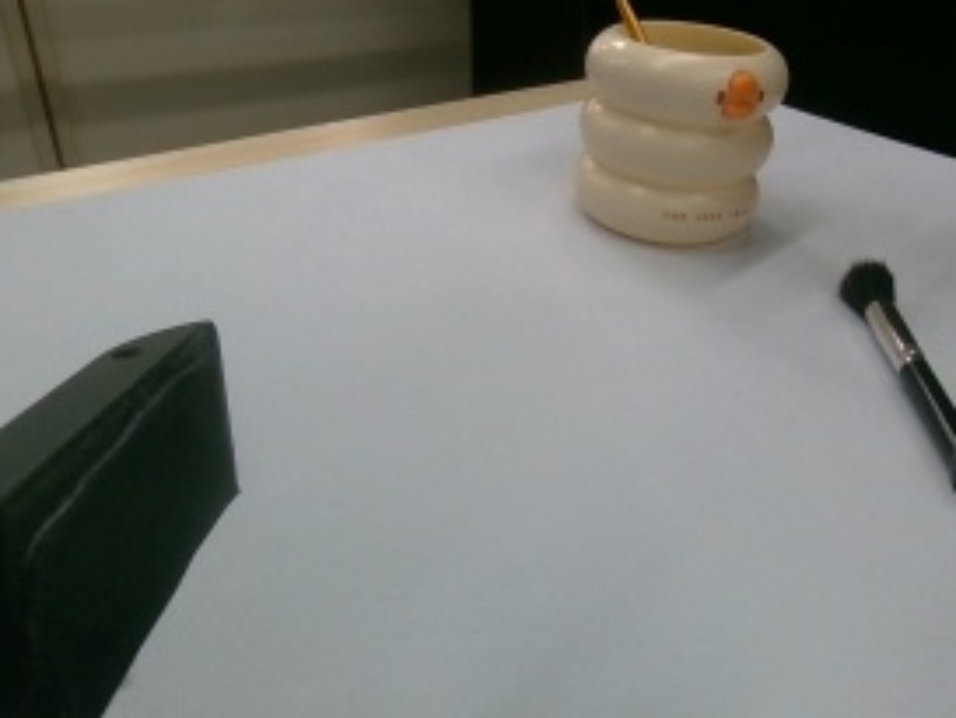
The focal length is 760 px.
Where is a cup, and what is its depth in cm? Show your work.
Pixel: (681, 134)
Endpoints: (585, 98), (767, 149)
Size in pixels = √((767 − 585)² + (149 − 98)²) = 189 px
Physical size ≈ 9.6 cm
Distance from the camera = focal length × physical size ÷ size in pixels = 760 × 9.6 ÷ 189 = 38.6 cm
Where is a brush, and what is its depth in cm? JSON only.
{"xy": [898, 351], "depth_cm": 31.0}
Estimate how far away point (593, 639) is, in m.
0.196
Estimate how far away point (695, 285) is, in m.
0.364
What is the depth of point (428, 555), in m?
0.215
